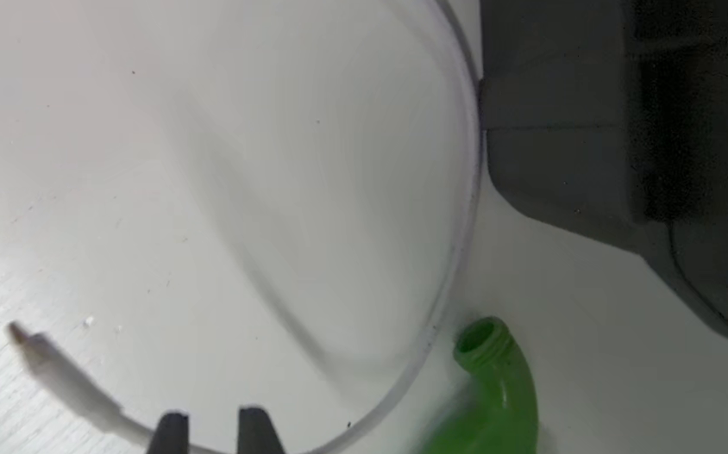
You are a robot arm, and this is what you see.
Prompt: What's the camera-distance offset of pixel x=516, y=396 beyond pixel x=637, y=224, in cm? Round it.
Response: Roughly 9 centimetres.

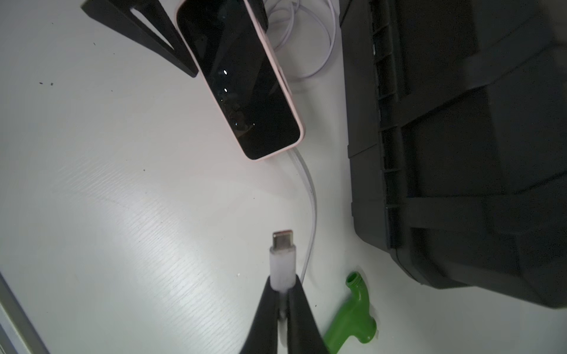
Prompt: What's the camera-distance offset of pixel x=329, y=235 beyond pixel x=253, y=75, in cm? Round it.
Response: Roughly 7 centimetres.

